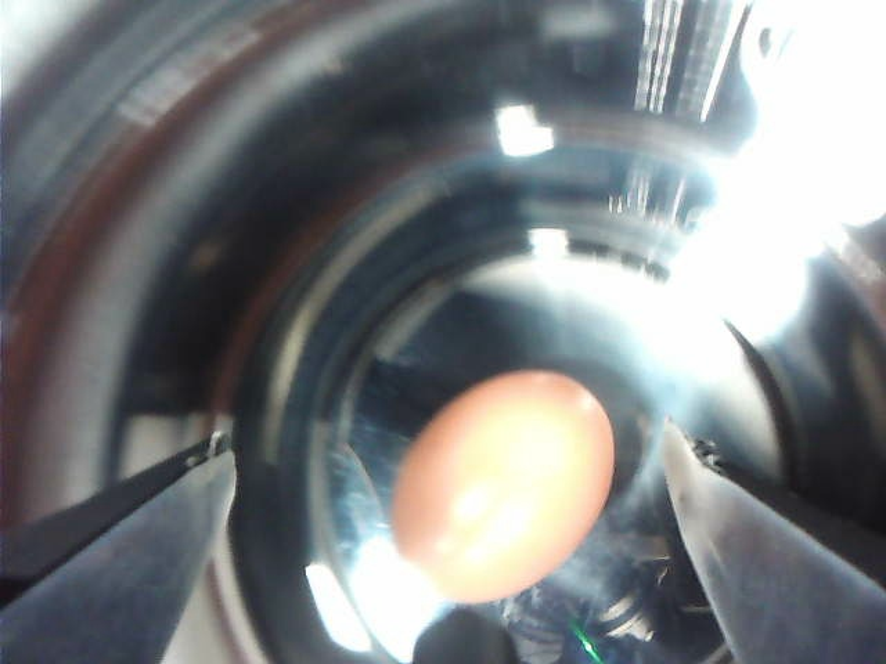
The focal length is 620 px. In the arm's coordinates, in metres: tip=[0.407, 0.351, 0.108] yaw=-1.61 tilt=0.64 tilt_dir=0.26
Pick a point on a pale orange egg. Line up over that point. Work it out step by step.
Pale orange egg: at (505, 484)
Going straight down, the gripper lands at: (454, 450)
Offset right in the image ≈ 0.012 m
Offset up in the image ≈ -0.007 m
Image right, in the arm's axes = (cos(yaw), sin(yaw)) = (cos(-1.61), sin(-1.61)) = (-0.039, -0.999)
Image up, in the arm's axes = (-sin(yaw), cos(yaw)) = (0.999, -0.039)
Move = offset right * image right + offset up * image up = 0.012 * (-0.039, -0.999) + (-0.007) * (0.999, -0.039) = (-0.007, -0.012) m
New position = tip + move = (0.407, 0.351) + (-0.007, -0.012) = (0.400, 0.339) m
Length of the move = sqrt((-0.007)^2 + (-0.012)^2) = 0.014 m
Lined up already (within 0.02 m)? 0.014 < 0.02, so yes
